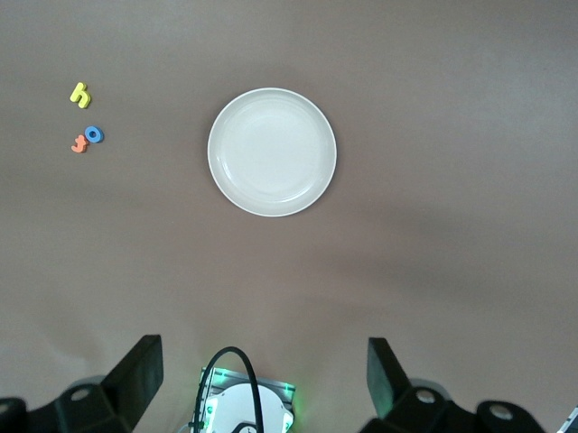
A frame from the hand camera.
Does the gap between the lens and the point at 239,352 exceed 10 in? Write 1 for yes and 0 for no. 1
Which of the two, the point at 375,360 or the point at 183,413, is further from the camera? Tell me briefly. That's the point at 183,413.
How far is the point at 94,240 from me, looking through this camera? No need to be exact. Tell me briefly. Somewhere near 24 in.
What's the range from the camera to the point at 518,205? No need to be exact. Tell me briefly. The depth is 23 in.
